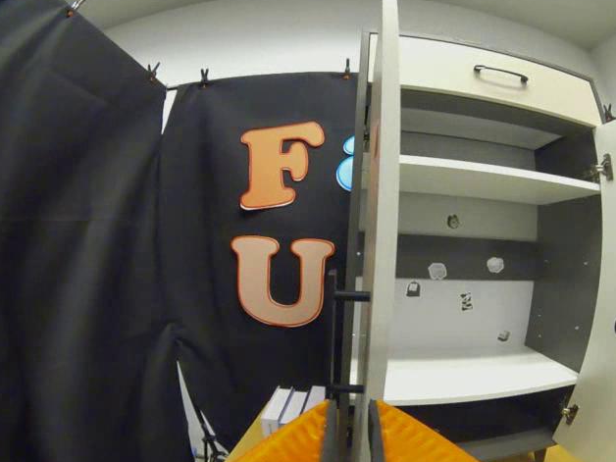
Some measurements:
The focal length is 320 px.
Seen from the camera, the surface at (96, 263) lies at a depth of 0.28 meters.
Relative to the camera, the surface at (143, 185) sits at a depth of 0.34 meters.
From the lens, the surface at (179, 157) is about 0.37 meters away.
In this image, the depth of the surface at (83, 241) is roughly 0.27 meters.
